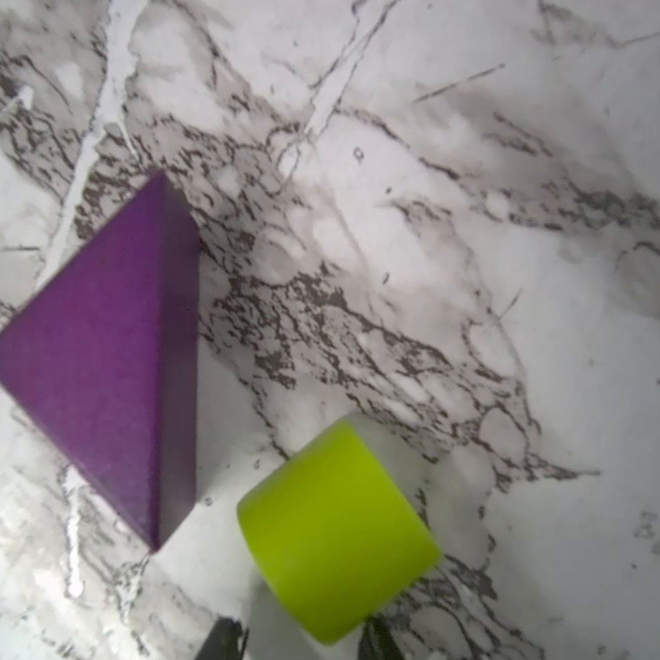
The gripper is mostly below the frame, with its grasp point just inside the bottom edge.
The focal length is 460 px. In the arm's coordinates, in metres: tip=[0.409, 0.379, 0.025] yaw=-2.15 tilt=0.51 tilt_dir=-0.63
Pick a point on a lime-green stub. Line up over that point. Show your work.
Lime-green stub: at (338, 537)
Spot straight below the gripper: (306, 639)
Offset right in the picture: about 0.006 m
Offset up in the picture: about 0.026 m
Picture right, in the arm's axes = (cos(yaw), sin(yaw)) = (cos(-2.15), sin(-2.15)) = (-0.547, -0.837)
Picture up, in the arm's axes = (-sin(yaw), cos(yaw)) = (0.837, -0.547)
Move = offset right * picture right + offset up * picture up = 0.006 * (-0.547, -0.837) + 0.026 * (0.837, -0.547) = (0.018, -0.019) m
Target = tip + move = (0.409, 0.379) + (0.018, -0.019) = (0.427, 0.360) m
Length of the move = sqrt(0.018^2 + (-0.019)^2) = 0.026 m
Lined up before the move (within 0.02 m)? 0.026 >= 0.02, so no
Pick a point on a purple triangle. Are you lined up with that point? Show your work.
Purple triangle: at (94, 357)
Spot straight below the gripper: (306, 639)
Offset right in the picture: about -0.035 m
Offset up in the picture: about 0.055 m
Picture right, in the arm's axes = (cos(yaw), sin(yaw)) = (cos(-2.15), sin(-2.15)) = (-0.547, -0.837)
Picture up, in the arm's axes = (-sin(yaw), cos(yaw)) = (0.837, -0.547)
Move = offset right * picture right + offset up * picture up = -0.035 * (-0.547, -0.837) + 0.055 * (0.837, -0.547) = (0.065, -0.001) m
Target = tip + move = (0.409, 0.379) + (0.065, -0.001) = (0.474, 0.378) m
Length of the move = sqrt(0.065^2 + (-0.001)^2) = 0.065 m
Lined up (within 0.02 m)? 0.065 >= 0.02, so no
